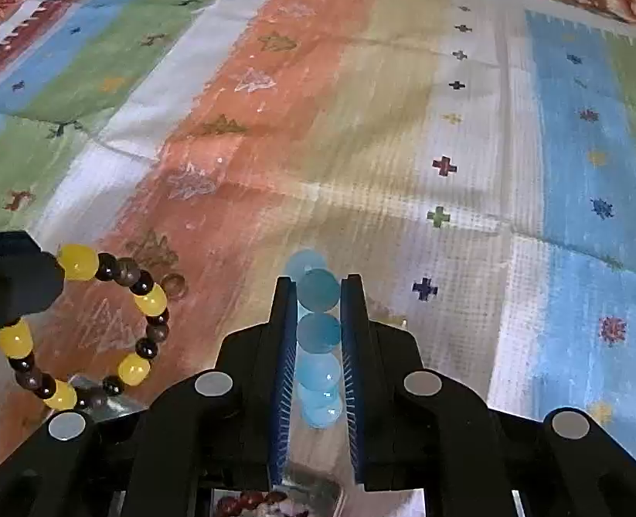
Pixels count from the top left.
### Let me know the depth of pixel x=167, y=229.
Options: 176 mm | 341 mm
341 mm

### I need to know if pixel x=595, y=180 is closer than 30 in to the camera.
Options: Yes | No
Yes

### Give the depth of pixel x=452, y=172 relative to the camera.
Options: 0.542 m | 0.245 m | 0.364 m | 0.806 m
0.364 m

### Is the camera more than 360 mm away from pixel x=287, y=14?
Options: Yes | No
Yes

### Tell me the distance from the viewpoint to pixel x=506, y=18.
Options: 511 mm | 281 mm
511 mm

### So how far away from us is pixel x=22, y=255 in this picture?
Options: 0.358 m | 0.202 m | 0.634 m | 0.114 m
0.114 m

